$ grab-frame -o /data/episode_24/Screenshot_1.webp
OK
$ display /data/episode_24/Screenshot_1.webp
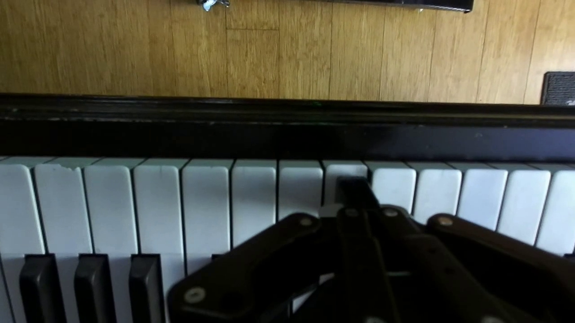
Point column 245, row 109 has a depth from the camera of 7.5 inches.
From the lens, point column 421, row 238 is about 4.0 inches away.
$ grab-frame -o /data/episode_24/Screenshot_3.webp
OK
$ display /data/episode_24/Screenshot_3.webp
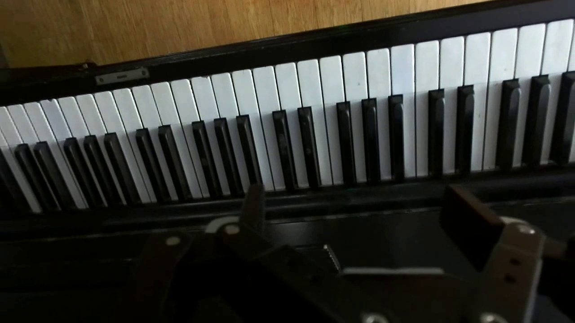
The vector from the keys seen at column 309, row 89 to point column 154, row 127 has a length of 7.3 inches.
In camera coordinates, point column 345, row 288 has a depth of 3.1 inches.
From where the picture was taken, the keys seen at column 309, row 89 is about 13.8 inches away.
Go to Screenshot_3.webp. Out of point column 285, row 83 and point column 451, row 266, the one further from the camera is point column 285, row 83.
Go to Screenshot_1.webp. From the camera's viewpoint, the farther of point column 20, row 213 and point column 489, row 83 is point column 489, row 83.
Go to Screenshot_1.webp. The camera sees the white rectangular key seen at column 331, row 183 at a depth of 6.6 inches.
